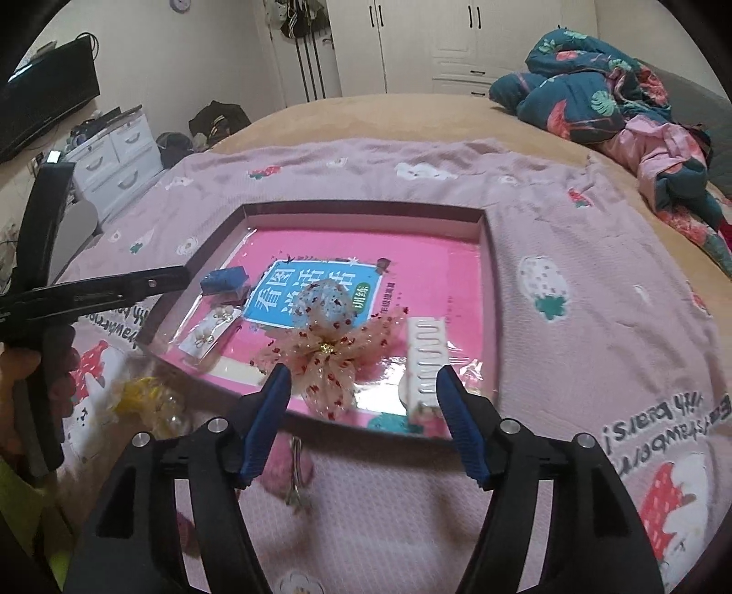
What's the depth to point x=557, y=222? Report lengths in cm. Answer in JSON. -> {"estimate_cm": 27.8}
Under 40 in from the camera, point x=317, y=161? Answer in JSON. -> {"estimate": true}
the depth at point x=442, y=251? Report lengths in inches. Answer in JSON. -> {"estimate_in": 11.0}
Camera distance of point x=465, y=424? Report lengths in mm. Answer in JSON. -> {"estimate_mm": 82}
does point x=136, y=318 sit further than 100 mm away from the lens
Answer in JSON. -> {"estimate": true}
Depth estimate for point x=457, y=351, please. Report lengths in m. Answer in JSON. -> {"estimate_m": 0.203}
